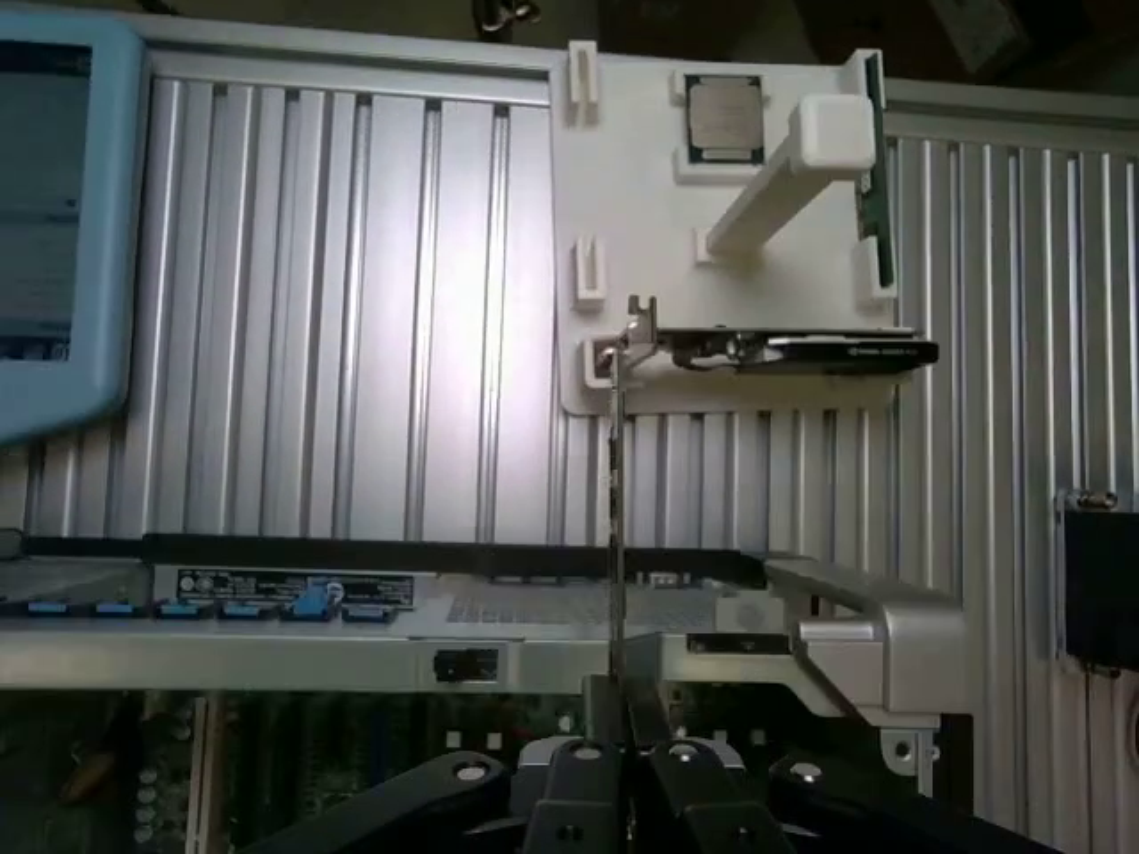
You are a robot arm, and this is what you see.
Q1. Depth of the square metal processor socket from the viewer? Answer in cm.
A1. 39.8 centimeters

Q2. Compared to 10 centimeters, is the square metal processor socket wider? (Y/N)
A2. N

